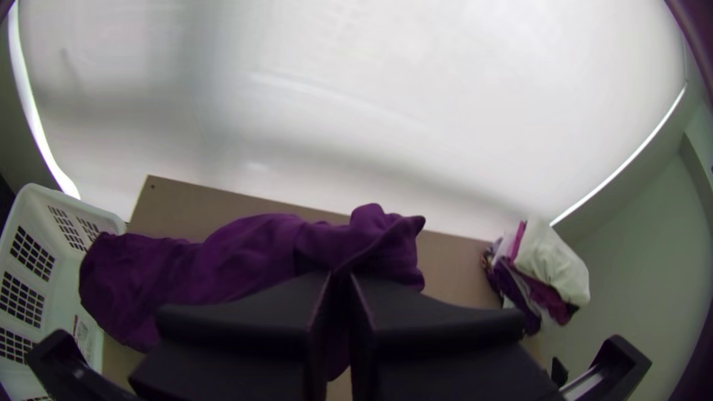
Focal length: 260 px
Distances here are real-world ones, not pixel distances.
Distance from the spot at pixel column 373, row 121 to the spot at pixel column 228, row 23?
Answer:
304 mm.
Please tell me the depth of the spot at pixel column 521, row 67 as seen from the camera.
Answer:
334 mm.
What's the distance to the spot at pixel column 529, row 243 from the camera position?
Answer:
525 mm.
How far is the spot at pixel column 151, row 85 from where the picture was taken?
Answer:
317 mm.
